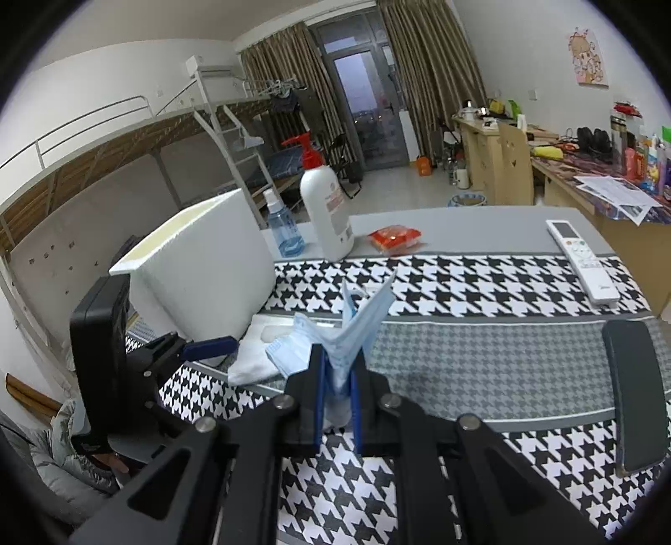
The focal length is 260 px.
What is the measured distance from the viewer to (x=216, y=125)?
1.62m

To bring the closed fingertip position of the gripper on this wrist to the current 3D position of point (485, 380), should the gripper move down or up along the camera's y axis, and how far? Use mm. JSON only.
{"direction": "down", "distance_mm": 45}

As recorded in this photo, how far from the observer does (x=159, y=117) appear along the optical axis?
1150 mm

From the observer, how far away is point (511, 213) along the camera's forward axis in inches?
14.85

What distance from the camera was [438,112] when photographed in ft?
8.88

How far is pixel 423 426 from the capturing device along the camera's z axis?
64 mm

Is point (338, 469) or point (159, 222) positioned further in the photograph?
point (159, 222)

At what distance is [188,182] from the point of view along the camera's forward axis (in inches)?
95.63

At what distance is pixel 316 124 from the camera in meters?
3.12

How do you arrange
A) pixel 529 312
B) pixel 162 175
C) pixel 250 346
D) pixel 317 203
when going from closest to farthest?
pixel 529 312, pixel 250 346, pixel 317 203, pixel 162 175

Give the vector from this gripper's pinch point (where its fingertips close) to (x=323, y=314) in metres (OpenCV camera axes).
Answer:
(-0.017, -0.002, 0.190)

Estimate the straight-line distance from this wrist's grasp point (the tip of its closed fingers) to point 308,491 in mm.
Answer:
129

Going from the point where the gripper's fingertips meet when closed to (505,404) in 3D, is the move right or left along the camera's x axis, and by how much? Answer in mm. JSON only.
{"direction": "right", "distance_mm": 138}

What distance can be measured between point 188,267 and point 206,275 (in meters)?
0.03

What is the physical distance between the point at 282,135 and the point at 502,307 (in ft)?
13.99

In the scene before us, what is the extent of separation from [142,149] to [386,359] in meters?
2.64

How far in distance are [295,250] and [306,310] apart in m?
0.17

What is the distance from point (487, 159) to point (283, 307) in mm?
1739

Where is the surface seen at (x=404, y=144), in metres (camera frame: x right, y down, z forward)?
(1.004, -2.100, 3.312)

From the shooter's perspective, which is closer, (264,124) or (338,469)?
(338,469)

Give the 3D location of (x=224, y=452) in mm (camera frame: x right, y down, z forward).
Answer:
(-34, 50, 61)

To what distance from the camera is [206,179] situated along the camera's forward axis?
8.769 ft

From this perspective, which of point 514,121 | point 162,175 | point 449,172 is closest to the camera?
point 514,121

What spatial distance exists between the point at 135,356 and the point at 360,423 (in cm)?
21.0

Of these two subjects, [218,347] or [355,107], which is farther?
[355,107]

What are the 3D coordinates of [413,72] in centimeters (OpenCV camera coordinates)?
(102.3, -284.7, 241.7)

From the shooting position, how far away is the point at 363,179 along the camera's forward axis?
3.48m
